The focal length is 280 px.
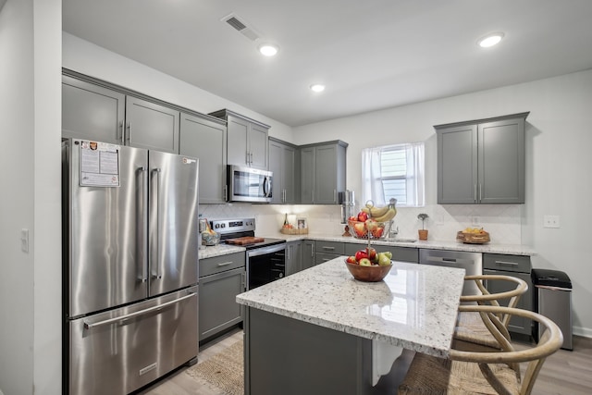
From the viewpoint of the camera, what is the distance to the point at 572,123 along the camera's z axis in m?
3.02

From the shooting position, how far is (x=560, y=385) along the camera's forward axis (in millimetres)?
2117

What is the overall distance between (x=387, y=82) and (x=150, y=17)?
7.80 feet

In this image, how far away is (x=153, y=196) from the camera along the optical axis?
2072mm

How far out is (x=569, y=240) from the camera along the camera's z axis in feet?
9.87

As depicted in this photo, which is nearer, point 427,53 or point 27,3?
point 27,3

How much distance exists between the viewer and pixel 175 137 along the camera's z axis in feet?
8.96

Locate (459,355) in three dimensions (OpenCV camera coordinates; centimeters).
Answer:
(52, 50, 89)

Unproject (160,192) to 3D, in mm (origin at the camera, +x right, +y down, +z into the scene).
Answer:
(-1019, -35, 2129)

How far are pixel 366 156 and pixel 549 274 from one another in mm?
2472

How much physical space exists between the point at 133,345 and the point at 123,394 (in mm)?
312

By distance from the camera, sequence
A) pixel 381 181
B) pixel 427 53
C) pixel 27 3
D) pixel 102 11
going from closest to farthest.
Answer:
1. pixel 27 3
2. pixel 102 11
3. pixel 427 53
4. pixel 381 181

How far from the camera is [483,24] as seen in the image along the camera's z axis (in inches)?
84.9

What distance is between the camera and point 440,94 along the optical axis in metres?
3.56

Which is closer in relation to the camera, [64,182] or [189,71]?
[64,182]

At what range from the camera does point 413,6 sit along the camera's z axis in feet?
6.46

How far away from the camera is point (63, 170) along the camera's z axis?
173cm

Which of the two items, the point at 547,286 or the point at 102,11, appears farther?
the point at 547,286

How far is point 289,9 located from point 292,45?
0.45 m

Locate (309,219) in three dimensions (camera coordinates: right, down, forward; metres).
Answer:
(0.23, 0.37, 4.77)

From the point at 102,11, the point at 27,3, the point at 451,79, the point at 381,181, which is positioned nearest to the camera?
the point at 27,3

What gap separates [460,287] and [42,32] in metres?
2.74

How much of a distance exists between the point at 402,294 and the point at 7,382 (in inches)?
99.7
